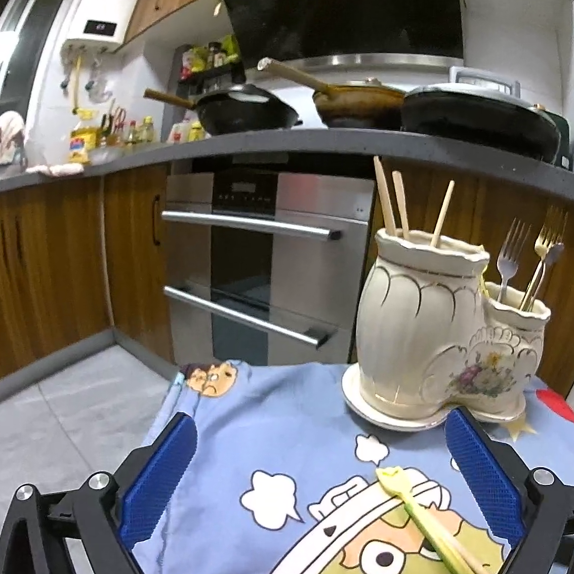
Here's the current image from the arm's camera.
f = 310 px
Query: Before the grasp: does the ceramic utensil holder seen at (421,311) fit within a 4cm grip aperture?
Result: No
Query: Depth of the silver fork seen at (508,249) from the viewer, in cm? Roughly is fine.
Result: 27cm or so.
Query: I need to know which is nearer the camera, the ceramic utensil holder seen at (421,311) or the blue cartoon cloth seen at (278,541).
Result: The blue cartoon cloth sits closer.
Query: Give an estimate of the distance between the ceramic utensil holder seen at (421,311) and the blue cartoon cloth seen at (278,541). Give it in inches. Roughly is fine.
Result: Approximately 6in.
